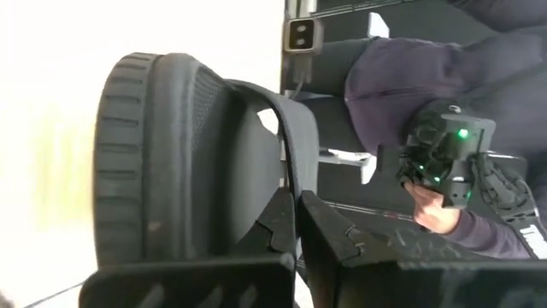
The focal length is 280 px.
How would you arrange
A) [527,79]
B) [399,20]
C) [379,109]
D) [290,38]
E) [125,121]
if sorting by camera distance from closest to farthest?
[125,121]
[290,38]
[527,79]
[379,109]
[399,20]

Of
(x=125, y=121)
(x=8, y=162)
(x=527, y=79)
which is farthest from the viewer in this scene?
(x=527, y=79)

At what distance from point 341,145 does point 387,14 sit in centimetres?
144.3

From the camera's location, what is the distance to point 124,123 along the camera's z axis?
82 mm

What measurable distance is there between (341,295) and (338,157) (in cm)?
143.4

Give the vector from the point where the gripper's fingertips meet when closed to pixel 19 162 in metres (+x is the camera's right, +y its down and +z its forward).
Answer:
(-0.124, -0.017, 0.012)

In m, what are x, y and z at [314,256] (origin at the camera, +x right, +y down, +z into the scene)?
(0.011, 0.029, 0.081)

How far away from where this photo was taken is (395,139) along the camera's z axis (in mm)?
809

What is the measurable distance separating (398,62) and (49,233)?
823 mm

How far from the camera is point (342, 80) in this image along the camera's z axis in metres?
0.875

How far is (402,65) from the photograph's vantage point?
0.746m

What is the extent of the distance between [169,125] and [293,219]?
0.047 m

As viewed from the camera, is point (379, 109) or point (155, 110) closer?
point (155, 110)

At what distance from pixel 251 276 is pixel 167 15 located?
19.1 cm

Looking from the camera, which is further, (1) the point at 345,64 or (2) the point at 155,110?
(1) the point at 345,64

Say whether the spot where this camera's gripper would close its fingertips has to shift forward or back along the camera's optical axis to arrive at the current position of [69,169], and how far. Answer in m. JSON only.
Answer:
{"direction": "forward", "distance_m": 0.029}

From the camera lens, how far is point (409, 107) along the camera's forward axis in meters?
0.736

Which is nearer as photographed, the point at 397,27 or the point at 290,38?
the point at 290,38

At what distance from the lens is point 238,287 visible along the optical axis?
3.6 centimetres

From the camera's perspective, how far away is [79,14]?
5.30 inches

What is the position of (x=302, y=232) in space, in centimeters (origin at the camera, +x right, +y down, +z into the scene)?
(0.9, 2.5, 9.1)

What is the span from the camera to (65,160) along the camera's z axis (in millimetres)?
137

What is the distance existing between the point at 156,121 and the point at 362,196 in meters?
1.915

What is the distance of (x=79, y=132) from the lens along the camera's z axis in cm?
14.1

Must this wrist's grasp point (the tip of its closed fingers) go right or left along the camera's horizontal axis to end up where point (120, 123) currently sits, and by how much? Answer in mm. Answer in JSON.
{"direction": "left", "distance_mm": 56}

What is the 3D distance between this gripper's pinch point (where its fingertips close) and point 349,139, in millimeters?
856

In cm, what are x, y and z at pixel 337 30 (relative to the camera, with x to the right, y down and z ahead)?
(48.3, -99.4, 216.6)
